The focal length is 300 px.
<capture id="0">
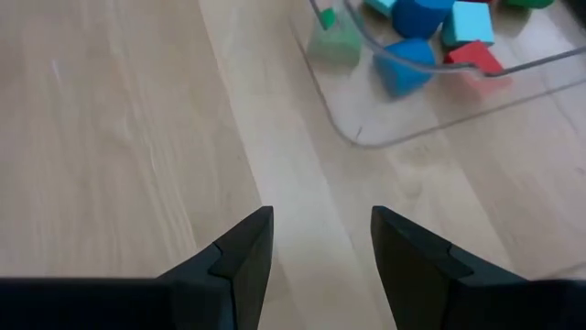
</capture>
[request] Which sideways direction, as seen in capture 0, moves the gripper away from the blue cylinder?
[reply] Left
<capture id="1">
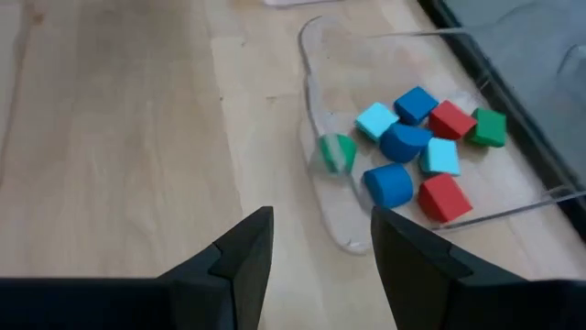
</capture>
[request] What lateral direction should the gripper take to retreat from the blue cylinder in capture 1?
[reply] Left
